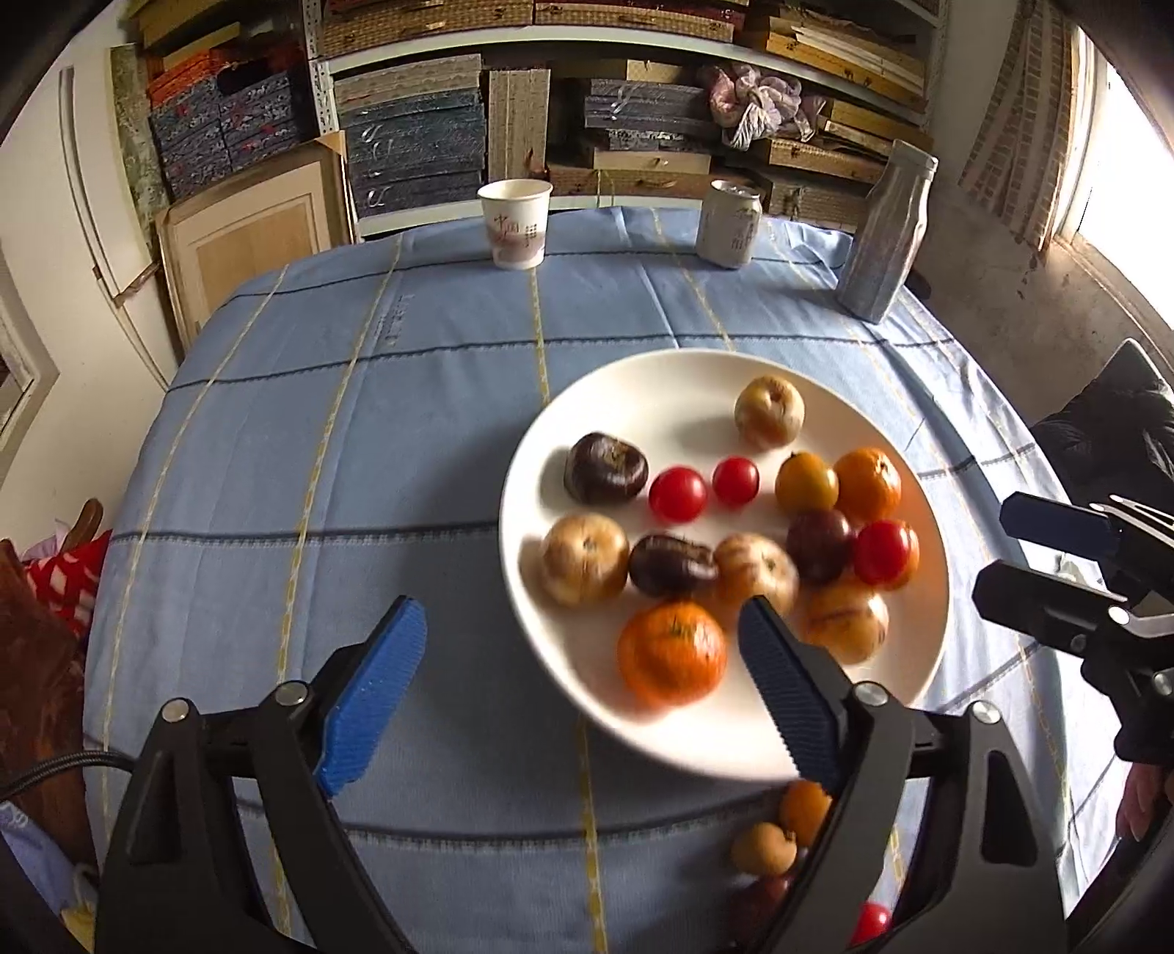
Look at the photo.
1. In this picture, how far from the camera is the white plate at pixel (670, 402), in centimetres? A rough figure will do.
It's about 28cm away.
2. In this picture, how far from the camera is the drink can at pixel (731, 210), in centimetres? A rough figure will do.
It's about 38cm away.
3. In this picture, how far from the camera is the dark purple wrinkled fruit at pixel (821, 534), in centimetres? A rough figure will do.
It's about 20cm away.
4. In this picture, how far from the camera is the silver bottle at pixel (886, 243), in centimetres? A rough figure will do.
It's about 34cm away.
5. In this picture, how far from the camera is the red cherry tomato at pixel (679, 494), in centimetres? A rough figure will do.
It's about 22cm away.
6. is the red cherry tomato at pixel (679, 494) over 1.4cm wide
Yep
